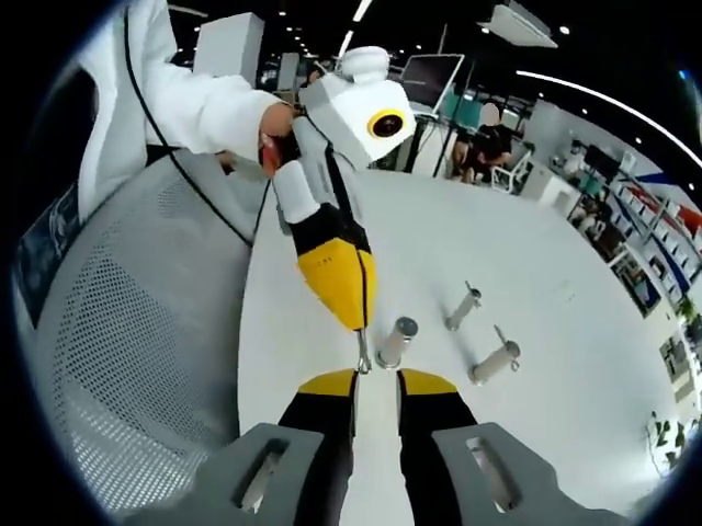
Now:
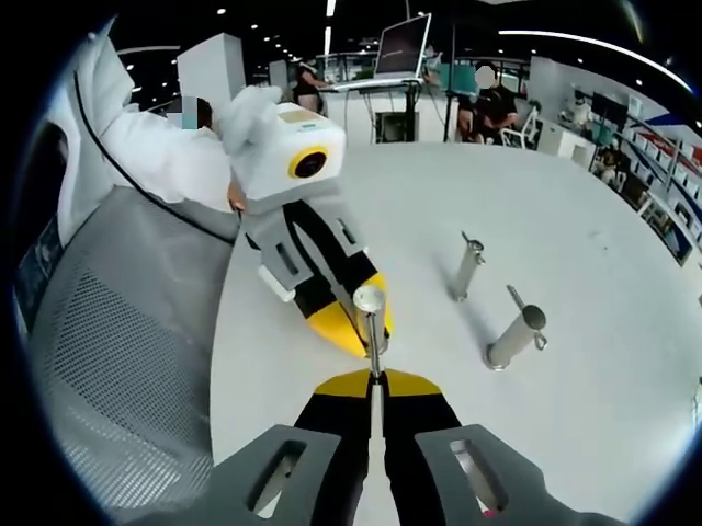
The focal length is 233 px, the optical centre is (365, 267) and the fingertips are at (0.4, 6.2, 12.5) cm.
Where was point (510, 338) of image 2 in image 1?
[491, 362]
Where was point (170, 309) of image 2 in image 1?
[188, 305]
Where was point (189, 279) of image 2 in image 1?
[209, 275]
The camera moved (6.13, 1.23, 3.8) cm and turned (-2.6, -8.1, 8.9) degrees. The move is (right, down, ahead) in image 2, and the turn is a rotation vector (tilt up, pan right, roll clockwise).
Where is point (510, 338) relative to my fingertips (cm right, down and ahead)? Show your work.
In image 1: (491, 362)
Lens distortion: too large to triangulate
Estimated depth: about 13.2 cm
Right of the camera: about 10.0 cm
Down from the camera: about 4.8 cm
Offset = (right, down, depth) - fingertips = (10.0, 4.8, 13.2) - (0.4, 6.2, 12.5) = (9.6, -1.4, 0.7) cm
Between the fingers? no
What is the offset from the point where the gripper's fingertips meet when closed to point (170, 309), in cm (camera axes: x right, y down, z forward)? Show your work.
In image 1: (188, 305)
Lens distortion: too large to triangulate
Estimated depth: about 18.8 cm
Right of the camera: about -21.7 cm
Down from the camera: about 4.7 cm
Offset = (right, down, depth) - fingertips = (-21.7, 4.7, 18.8) - (0.4, 6.2, 12.5) = (-22.1, -1.5, 6.3) cm
Between the fingers? no
